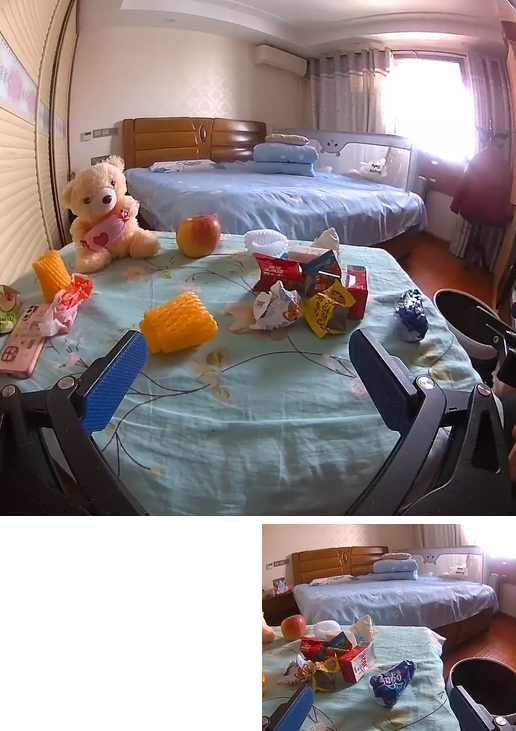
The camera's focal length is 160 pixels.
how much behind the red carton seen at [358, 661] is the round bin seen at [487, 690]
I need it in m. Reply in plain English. 0.07 m behind.
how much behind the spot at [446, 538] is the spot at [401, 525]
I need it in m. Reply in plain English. 0.44 m behind.
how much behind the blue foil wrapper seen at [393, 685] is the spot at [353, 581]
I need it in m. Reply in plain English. 1.81 m behind.
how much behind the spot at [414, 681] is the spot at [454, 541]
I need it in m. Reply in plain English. 2.16 m behind.
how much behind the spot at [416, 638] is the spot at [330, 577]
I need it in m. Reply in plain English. 1.86 m behind.
